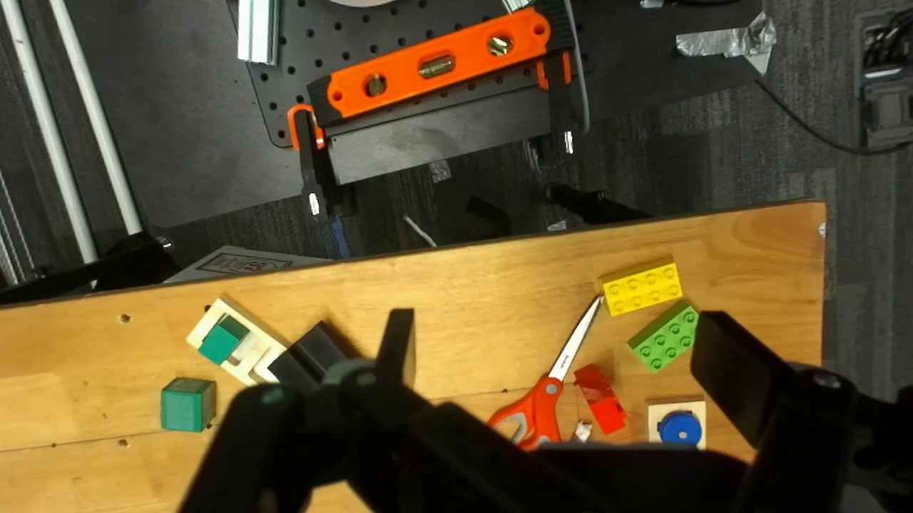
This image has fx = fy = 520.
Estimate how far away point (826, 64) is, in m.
1.257
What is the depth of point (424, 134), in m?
0.492
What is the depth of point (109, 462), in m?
0.526
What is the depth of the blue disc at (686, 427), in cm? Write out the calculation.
Real span ≈ 3.9 cm
Opposite edges: (659, 425), (702, 429)
Span in the image = sqrt((702 - 659)^2 + (429 - 425)^2) = 43 px
Distance from the camera = focal length * real span / span in the image = 520 * 3.9 / 43 = 47.2 cm
